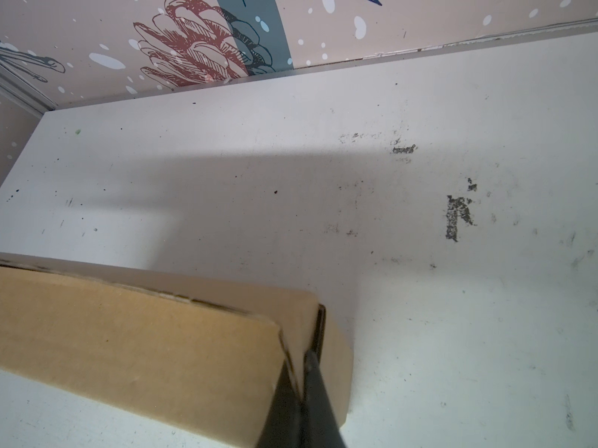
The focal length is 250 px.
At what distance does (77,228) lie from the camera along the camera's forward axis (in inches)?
16.09

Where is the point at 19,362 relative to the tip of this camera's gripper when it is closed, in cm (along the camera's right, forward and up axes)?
(-13.7, 3.1, -1.5)

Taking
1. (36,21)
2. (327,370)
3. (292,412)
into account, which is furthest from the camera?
(36,21)

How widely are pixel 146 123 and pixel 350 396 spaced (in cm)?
50.8

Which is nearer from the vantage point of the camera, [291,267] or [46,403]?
[291,267]

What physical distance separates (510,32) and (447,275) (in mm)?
331

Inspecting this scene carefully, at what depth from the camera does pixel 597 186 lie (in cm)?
23.0

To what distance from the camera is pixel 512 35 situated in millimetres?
327

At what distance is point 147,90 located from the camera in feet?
1.741

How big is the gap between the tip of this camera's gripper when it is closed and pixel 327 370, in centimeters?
2.4

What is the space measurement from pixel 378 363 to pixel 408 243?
4.35 inches

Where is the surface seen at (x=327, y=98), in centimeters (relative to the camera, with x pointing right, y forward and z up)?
(4.1, 35.9, 16.9)

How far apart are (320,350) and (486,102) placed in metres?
0.334

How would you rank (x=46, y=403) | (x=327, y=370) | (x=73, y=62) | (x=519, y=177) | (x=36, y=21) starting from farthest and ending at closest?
1. (x=73, y=62)
2. (x=36, y=21)
3. (x=46, y=403)
4. (x=519, y=177)
5. (x=327, y=370)

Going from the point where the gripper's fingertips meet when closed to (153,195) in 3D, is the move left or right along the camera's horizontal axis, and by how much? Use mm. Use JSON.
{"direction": "left", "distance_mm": 222}

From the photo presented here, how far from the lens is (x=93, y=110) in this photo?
1.724 feet

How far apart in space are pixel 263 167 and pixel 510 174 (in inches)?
11.07

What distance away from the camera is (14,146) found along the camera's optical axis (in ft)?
1.907

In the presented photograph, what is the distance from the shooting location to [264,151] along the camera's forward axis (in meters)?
0.357

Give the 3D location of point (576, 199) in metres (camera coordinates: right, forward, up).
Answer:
(0.257, 0.231, 0.021)

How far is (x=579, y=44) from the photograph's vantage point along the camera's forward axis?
0.925ft

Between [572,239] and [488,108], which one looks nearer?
[572,239]

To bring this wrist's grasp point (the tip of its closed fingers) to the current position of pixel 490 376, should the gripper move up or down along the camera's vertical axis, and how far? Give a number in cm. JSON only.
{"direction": "down", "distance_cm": 6.7}

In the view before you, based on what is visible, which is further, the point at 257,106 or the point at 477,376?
the point at 257,106

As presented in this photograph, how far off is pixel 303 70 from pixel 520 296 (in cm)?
39.6

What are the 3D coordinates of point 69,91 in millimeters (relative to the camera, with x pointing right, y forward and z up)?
(-521, 571, 282)

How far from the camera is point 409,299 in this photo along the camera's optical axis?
0.241 meters
